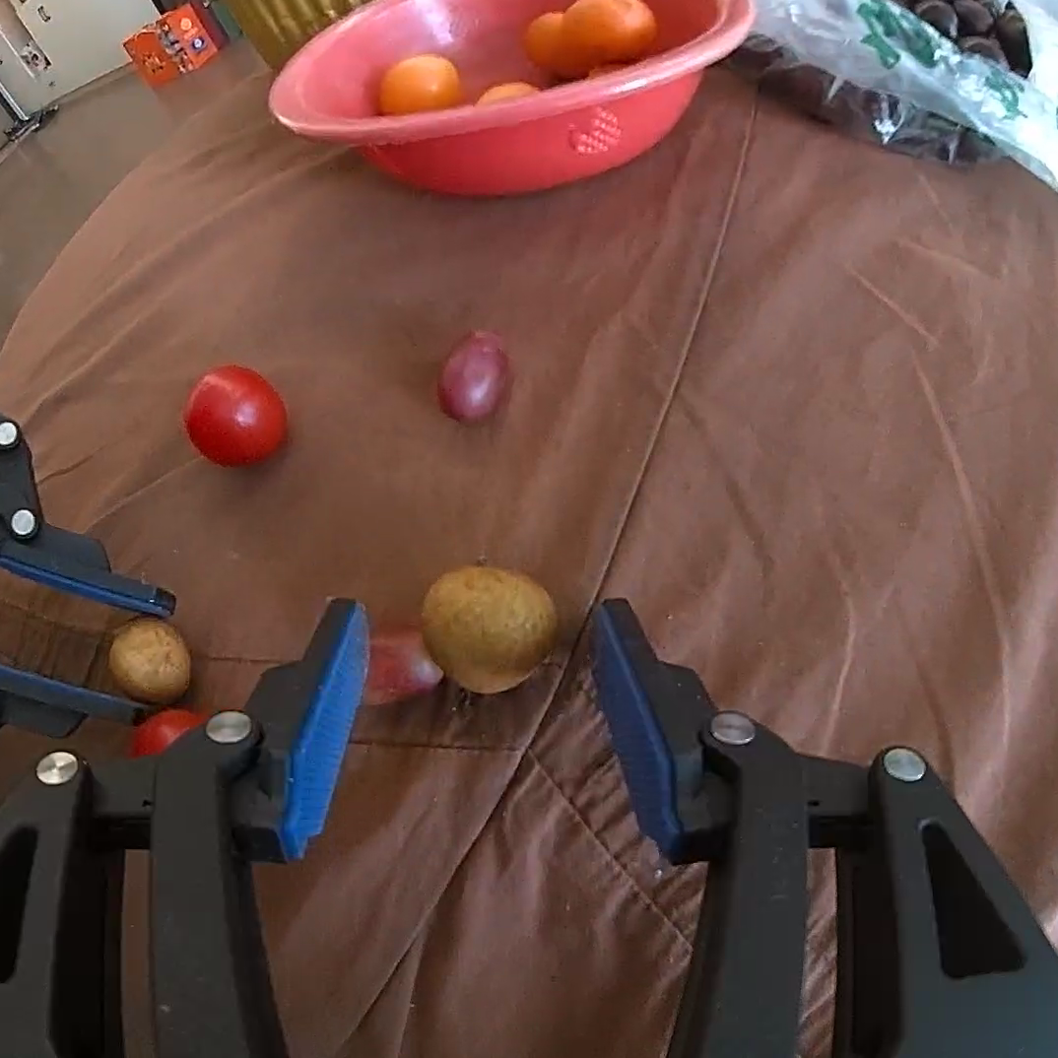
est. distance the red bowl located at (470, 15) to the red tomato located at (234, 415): 242 mm.
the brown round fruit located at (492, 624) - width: 27 mm.
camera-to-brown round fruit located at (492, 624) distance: 115 mm.
